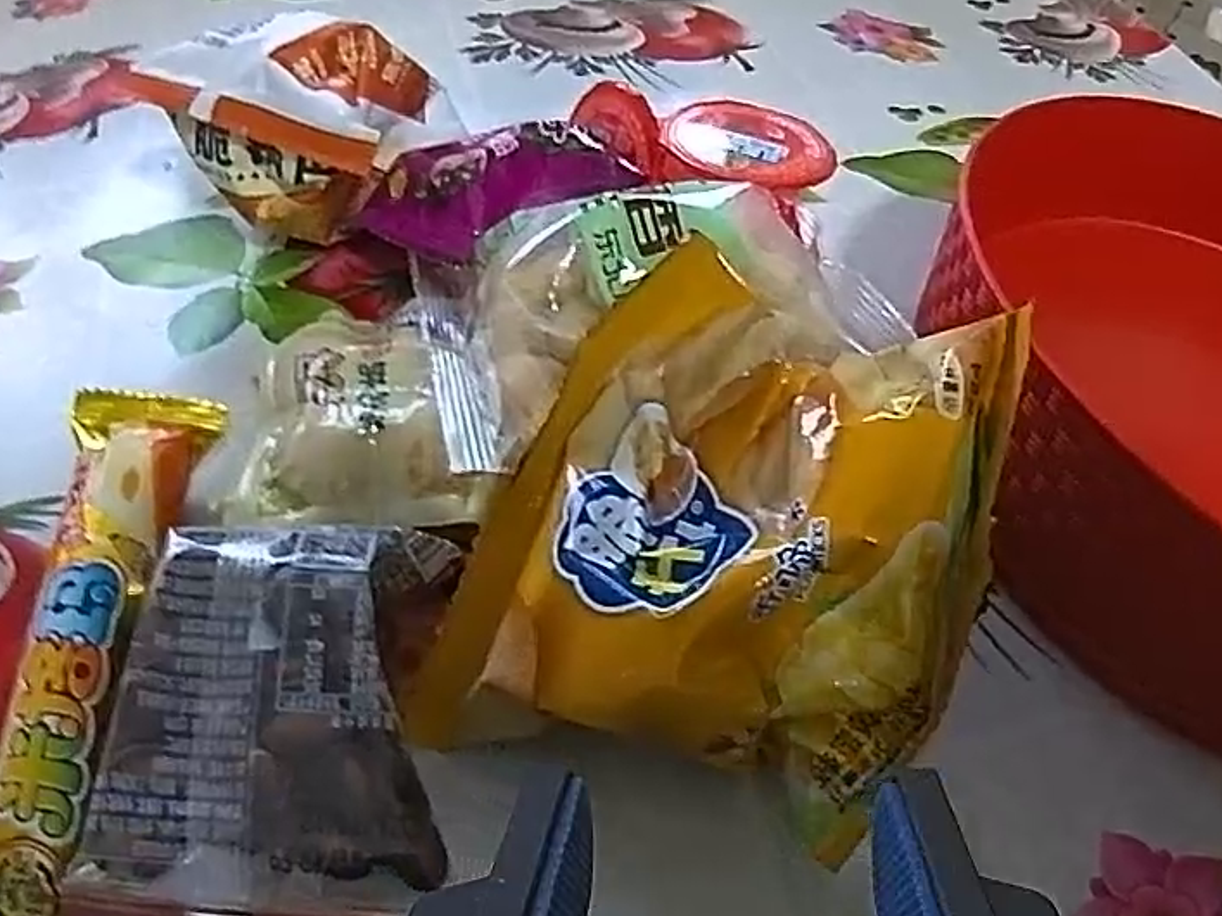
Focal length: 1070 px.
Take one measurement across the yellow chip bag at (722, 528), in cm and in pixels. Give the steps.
Real size ≈ 7.7 cm
Opposite edges: (520, 468), (979, 604)
Size in the image = √((979 - 520)² + (604 - 468)²) = 479 px
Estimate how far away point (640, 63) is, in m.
0.339
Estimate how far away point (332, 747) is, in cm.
14.2
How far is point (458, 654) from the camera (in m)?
0.168
